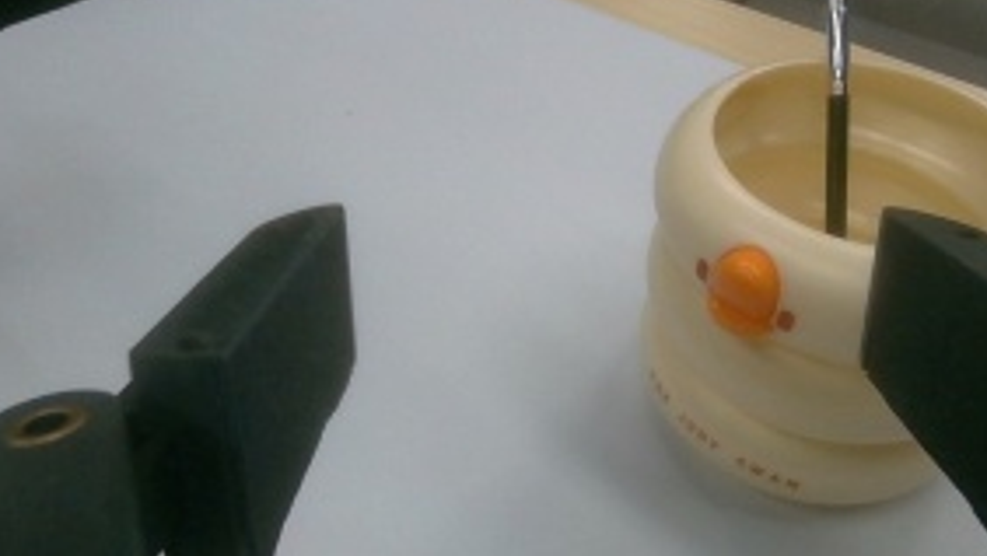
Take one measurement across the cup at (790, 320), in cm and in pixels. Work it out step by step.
Actual span ≈ 12.5 cm
Opposite edges: (704, 453), (948, 81)
Span in the image = √((948 - 704)² + (453 - 81)²) = 445 px
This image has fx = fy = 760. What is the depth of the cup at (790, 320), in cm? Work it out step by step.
Distance from the camera = focal length × actual span / span in the image = 760 × 12.5 / 445 = 21.3 cm
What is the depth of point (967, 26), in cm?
185.0
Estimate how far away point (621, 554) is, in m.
0.216
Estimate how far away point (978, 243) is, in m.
0.088
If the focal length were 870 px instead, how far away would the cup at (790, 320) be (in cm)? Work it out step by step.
Distance from the camera = focal length × actual span / span in the image = 870 × 12.5 / 445 = 24.4 cm
